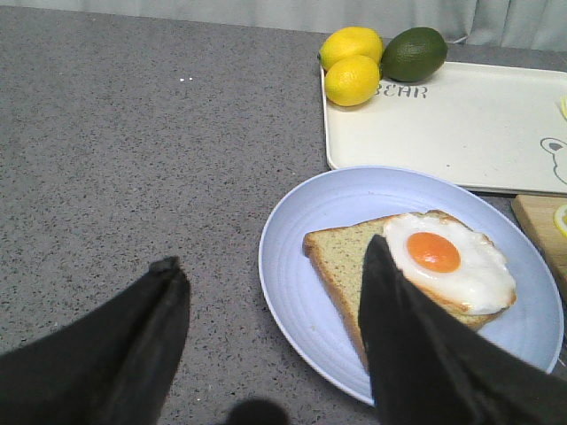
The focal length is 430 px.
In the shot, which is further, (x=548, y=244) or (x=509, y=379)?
(x=548, y=244)

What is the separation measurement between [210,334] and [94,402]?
252 millimetres

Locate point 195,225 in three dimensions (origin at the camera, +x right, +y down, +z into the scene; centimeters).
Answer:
(-7.8, 2.9, 38.3)

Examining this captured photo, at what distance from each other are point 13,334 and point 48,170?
0.174 m

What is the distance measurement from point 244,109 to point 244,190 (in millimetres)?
143

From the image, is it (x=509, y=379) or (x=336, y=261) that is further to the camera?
(x=336, y=261)

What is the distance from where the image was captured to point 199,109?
0.516 metres

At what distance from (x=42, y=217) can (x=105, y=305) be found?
33.8cm

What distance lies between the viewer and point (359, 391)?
0.266 m

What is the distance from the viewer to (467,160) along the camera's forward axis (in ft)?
1.562

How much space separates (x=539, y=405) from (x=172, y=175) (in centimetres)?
39.7

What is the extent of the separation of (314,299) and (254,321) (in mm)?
48

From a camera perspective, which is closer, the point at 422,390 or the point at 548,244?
the point at 422,390

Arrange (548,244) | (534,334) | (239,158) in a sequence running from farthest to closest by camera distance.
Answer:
1. (239,158)
2. (548,244)
3. (534,334)

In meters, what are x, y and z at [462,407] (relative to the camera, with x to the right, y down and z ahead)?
(0.029, 0.035, 0.071)

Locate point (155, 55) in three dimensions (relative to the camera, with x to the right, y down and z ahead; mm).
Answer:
(-177, -190, 602)

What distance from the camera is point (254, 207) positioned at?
405mm

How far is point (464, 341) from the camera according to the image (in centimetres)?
8.0

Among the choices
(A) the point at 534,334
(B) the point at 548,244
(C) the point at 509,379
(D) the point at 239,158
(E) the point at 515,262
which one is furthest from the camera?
(D) the point at 239,158

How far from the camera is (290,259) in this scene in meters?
0.352

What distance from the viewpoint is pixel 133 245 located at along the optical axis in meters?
0.362

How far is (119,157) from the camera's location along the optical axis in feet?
1.450

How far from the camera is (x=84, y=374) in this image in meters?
0.065
